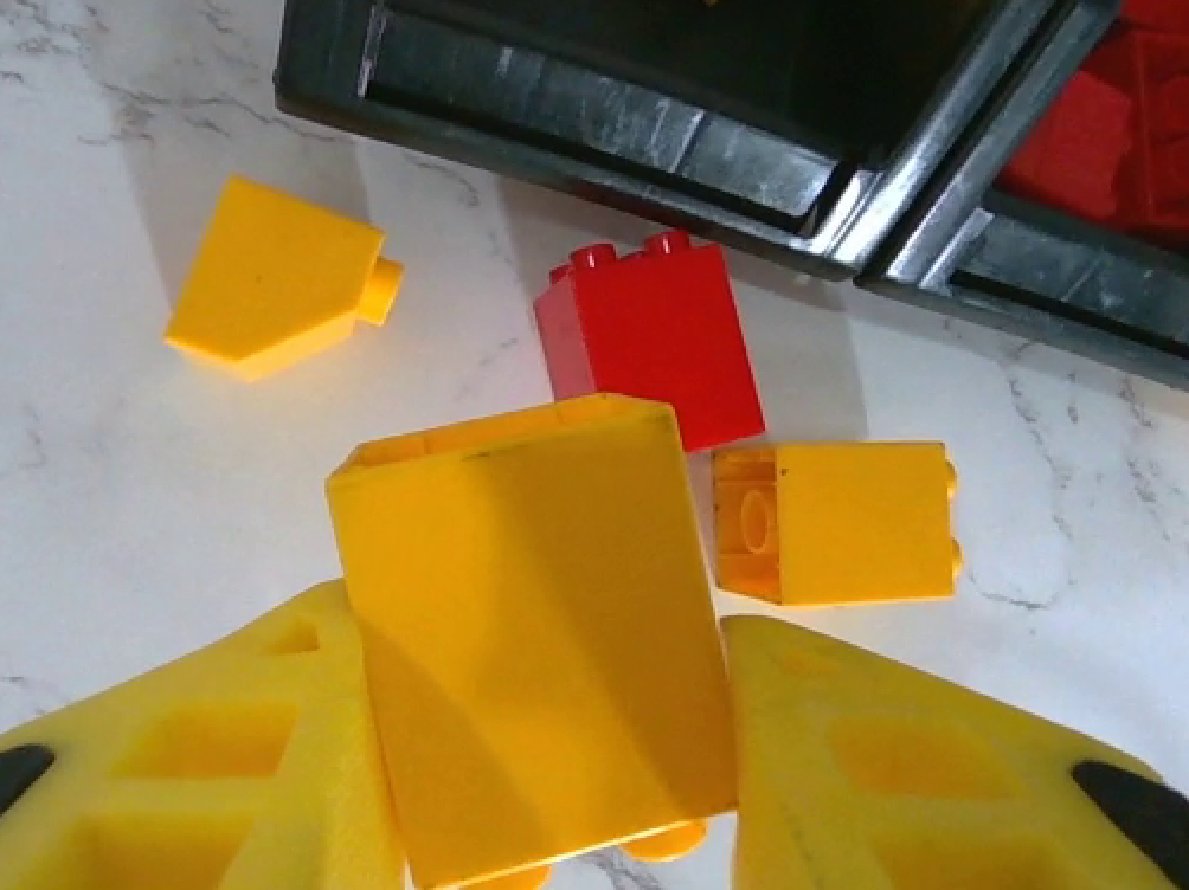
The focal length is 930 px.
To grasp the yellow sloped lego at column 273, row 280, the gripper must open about 32 mm.
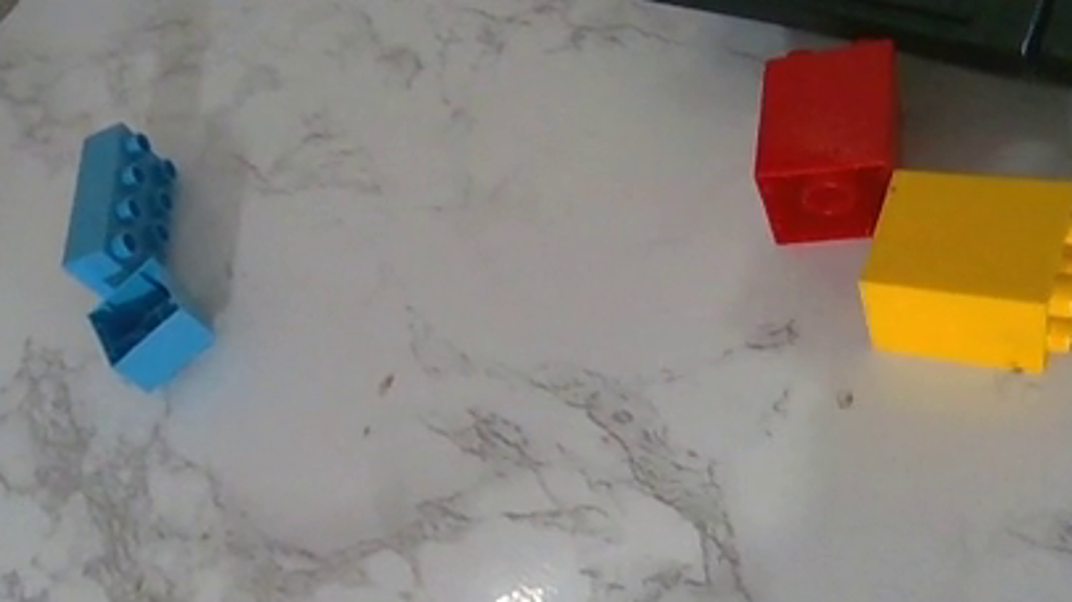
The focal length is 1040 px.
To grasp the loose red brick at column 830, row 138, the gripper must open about 33 mm.
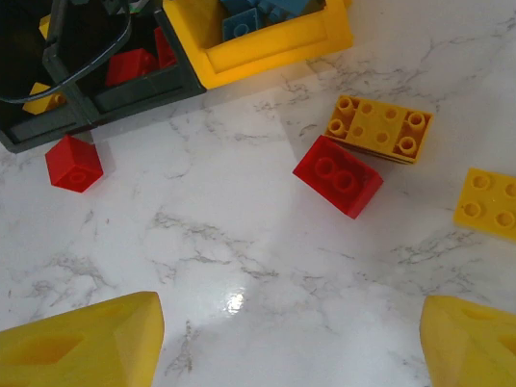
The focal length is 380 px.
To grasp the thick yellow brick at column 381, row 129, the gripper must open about 34 mm.
